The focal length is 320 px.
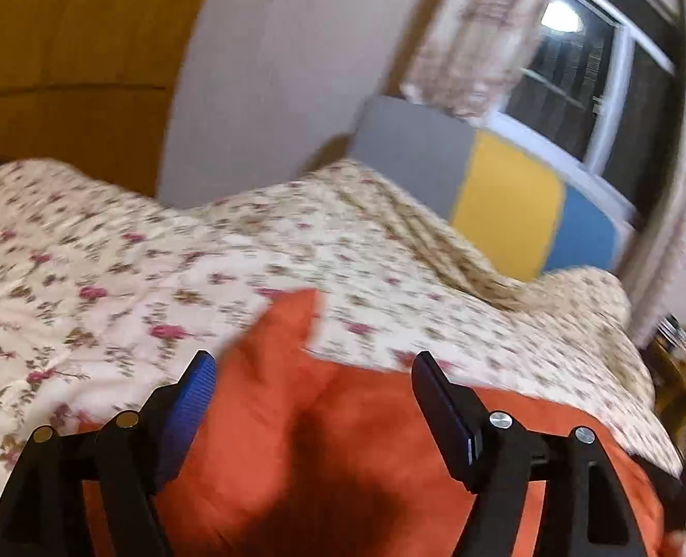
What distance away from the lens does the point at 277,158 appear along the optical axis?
1310 millimetres

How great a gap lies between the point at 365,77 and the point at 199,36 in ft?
2.78

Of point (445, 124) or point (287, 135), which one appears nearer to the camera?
point (445, 124)

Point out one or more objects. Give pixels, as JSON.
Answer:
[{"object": "pale patterned curtain", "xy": [486, 17]}]

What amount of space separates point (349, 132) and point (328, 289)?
1023mm

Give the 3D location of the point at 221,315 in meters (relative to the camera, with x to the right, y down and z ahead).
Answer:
(-0.112, 0.035, 0.280)

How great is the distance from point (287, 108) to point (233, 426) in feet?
4.37

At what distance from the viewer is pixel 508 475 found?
5.3 centimetres

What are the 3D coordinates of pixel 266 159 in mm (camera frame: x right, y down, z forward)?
(-331, -527, 1321)

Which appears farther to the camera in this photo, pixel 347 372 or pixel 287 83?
pixel 287 83

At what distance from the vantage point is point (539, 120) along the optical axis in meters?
1.18

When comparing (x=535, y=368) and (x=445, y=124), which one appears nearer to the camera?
(x=535, y=368)

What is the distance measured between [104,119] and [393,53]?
1177mm

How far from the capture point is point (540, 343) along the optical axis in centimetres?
64.4

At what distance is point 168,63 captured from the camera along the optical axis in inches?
41.33

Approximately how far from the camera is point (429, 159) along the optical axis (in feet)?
3.04

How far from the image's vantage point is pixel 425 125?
0.92 meters

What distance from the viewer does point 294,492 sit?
14.3cm
